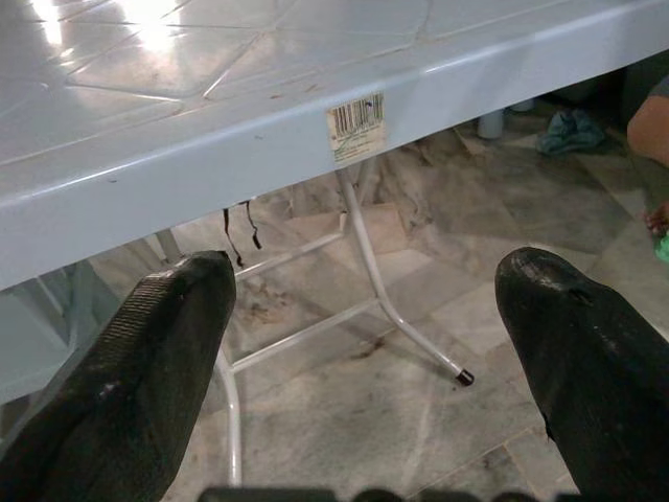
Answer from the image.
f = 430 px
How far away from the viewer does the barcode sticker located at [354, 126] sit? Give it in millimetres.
Estimated at 219 millimetres.
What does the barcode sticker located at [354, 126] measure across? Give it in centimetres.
I'd estimate 3.2 centimetres.
